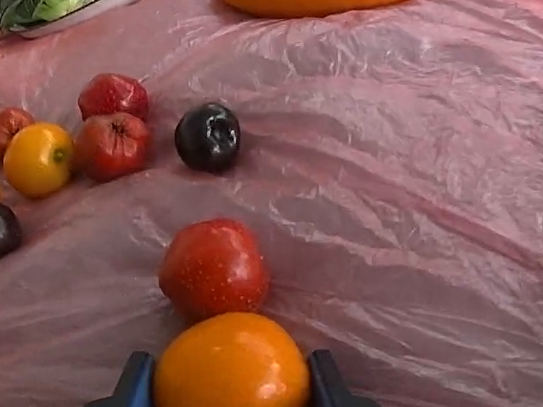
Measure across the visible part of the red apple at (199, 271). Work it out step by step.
True size ≈ 3.1 cm
Opposite edges: (158, 279), (263, 260)
Apparent size = √((263 − 158)² + (279 − 260)²) = 107 px
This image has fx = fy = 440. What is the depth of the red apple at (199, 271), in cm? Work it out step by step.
Depth = focal length × true size ÷ apparent size = 440 × 3.1 ÷ 107 = 12.7 cm
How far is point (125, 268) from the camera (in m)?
0.147
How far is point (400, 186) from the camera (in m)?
0.142
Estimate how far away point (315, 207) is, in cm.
14.5
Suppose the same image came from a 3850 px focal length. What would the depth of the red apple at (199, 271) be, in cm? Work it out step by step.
Depth = focal length × true size ÷ apparent size = 3850 × 3.1 ÷ 107 = 111.5 cm
